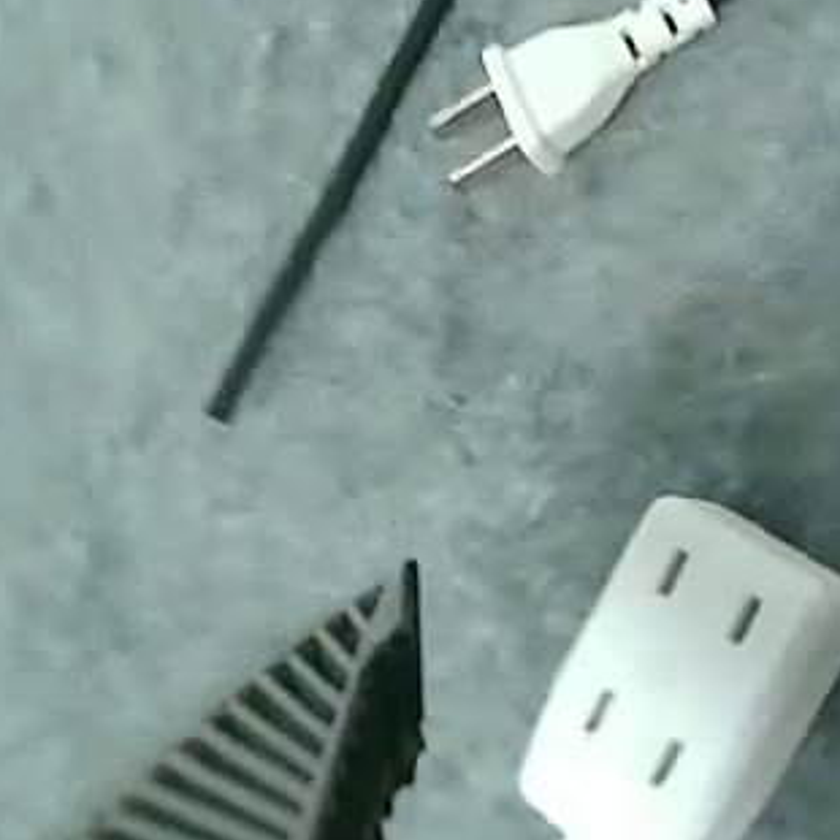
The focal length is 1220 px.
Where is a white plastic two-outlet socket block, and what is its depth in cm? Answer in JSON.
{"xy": [686, 689], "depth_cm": 16.4}
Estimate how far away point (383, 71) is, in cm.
24.8
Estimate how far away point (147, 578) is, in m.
0.24
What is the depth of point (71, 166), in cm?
28.6
